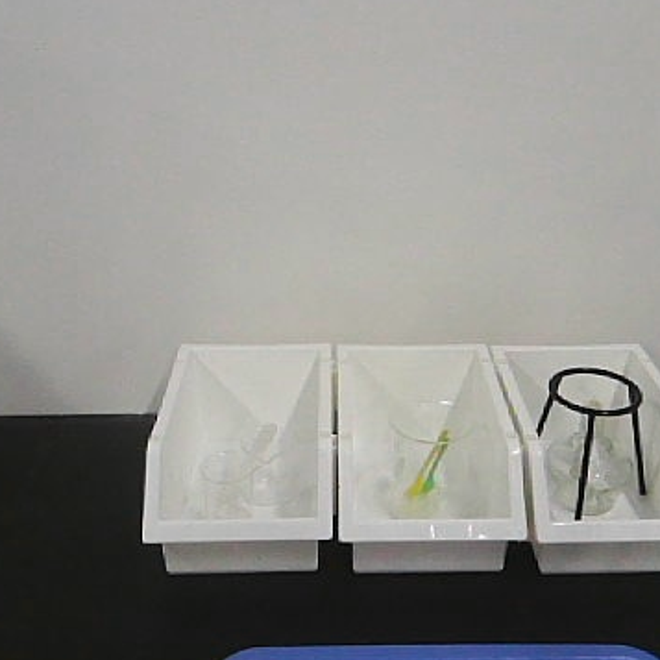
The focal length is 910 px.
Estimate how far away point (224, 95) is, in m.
0.88
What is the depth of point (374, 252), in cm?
94.9
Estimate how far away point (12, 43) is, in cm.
86.1
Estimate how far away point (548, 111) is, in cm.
89.3
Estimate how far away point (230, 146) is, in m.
0.90
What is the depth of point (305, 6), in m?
0.85
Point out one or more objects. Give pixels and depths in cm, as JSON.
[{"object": "glass beaker in middle bin", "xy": [422, 440], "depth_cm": 93.8}, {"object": "black wire tripod stand", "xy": [555, 400], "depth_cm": 92.7}, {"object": "glassware in left bin", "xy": [230, 483], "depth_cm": 88.4}, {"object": "glass flask in right bin", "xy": [609, 492], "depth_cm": 86.4}, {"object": "yellow green dropper", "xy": [424, 485], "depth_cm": 85.9}]
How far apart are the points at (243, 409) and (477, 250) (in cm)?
29.5
